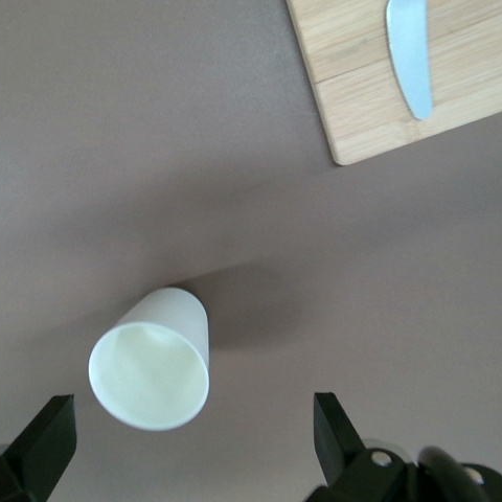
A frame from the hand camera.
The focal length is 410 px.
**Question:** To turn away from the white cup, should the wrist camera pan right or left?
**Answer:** right

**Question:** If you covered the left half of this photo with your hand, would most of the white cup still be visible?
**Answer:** no

